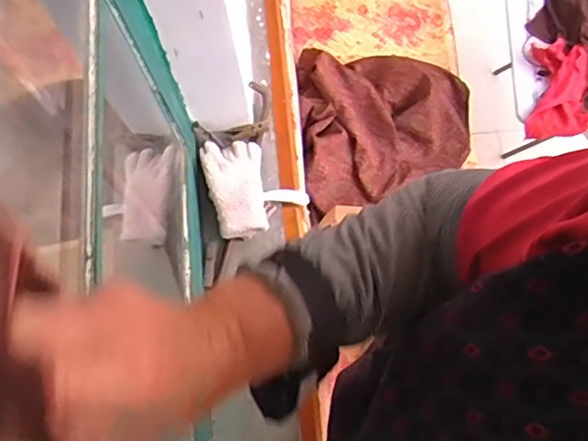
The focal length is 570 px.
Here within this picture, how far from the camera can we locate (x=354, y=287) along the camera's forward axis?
37.9cm

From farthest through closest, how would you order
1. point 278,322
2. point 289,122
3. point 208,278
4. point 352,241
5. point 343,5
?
1. point 343,5
2. point 289,122
3. point 208,278
4. point 352,241
5. point 278,322

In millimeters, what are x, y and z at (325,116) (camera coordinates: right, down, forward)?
(86, -286, 1558)

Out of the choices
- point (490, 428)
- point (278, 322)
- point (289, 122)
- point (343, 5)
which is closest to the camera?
point (490, 428)

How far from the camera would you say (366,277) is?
1.265 ft

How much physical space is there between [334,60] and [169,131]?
94.7cm

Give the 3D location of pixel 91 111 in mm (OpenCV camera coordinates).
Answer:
(-162, -87, 470)

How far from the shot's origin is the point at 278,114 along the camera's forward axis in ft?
3.636

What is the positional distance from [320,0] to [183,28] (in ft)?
3.933

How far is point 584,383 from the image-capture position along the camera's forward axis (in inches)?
9.38

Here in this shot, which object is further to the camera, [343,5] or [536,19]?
[343,5]

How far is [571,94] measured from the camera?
1.490 m

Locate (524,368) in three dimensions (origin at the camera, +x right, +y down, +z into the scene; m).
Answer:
(0.112, 0.072, 0.267)

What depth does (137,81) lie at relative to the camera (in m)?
0.685

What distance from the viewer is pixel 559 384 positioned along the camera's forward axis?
24.9 cm

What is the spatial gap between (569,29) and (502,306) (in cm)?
154.5

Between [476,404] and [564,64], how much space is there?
146.6 cm

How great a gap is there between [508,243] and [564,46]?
146.5 cm

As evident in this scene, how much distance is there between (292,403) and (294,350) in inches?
2.08

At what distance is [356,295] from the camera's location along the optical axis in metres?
0.380

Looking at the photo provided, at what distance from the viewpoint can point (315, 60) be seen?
5.353ft

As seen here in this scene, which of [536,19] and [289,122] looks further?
[536,19]

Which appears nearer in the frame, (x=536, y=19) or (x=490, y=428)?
(x=490, y=428)
